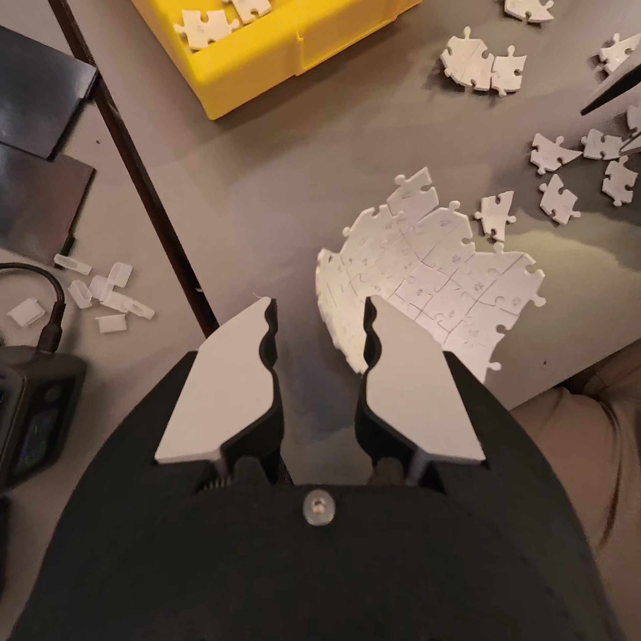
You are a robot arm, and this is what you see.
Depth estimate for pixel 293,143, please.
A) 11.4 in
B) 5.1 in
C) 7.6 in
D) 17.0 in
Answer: C)
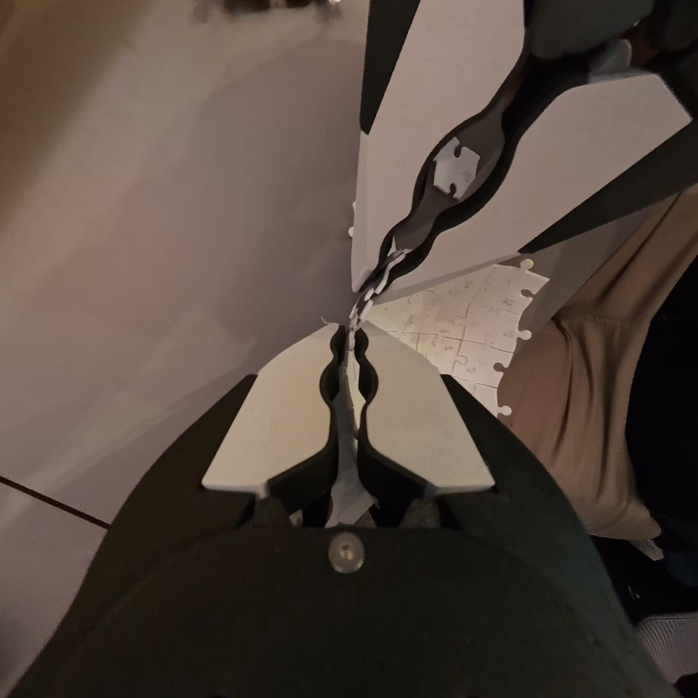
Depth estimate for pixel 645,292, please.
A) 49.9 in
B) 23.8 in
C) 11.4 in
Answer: C)
